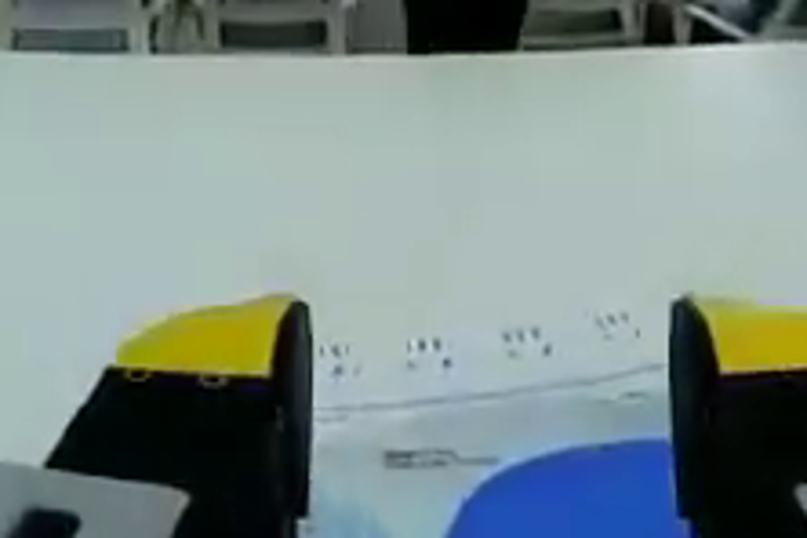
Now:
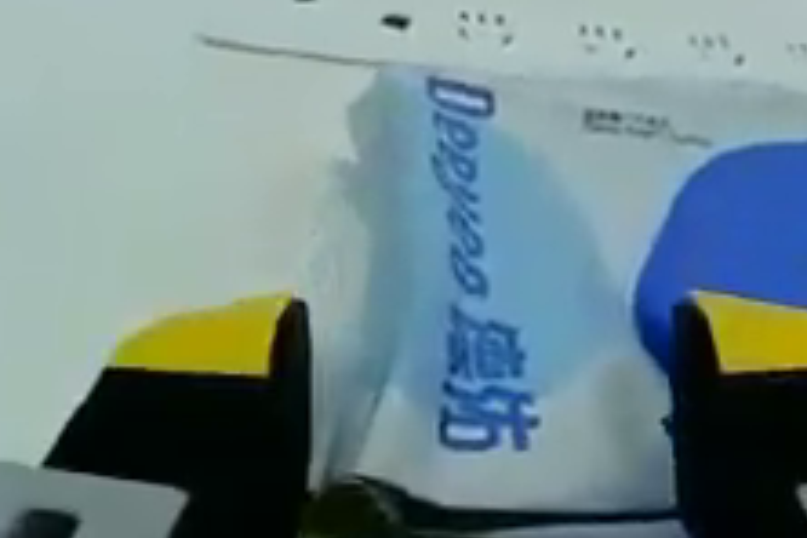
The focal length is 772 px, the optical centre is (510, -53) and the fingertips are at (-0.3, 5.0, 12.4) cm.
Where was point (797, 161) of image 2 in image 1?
[559, 470]
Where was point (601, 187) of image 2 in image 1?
[399, 511]
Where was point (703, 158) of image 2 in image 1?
[479, 481]
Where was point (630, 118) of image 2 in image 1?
[422, 454]
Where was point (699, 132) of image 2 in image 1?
[484, 452]
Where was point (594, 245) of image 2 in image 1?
out of view
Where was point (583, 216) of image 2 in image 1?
[385, 534]
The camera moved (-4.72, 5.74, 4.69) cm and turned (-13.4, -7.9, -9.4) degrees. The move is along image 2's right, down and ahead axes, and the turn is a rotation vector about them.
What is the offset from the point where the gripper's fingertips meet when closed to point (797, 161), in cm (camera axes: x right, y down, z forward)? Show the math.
Same point in image 1: (559, 470)
Lens distortion: too large to triangulate
Depth by eye ≈ 17.7 cm
Right of the camera ≈ 7.1 cm
Down from the camera ≈ 5.3 cm
From the fingertips = (right, down, depth) − fingertips = (7.1, 5.3, 17.7) − (-0.3, 5.0, 12.4) = (7.4, 0.3, 5.3) cm
Would the fingertips close on that exact spot? no
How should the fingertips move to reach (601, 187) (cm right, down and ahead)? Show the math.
Same point in image 1: (399, 511)
Lens distortion: too large to triangulate
Depth by eye ≈ 16.3 cm
Right of the camera ≈ 2.0 cm
Down from the camera ≈ 5.3 cm
From the fingertips = (right, down, depth) − fingertips = (2.0, 5.3, 16.3) − (-0.3, 5.0, 12.4) = (2.3, 0.3, 3.9) cm
Would the fingertips close on that exact spot? no
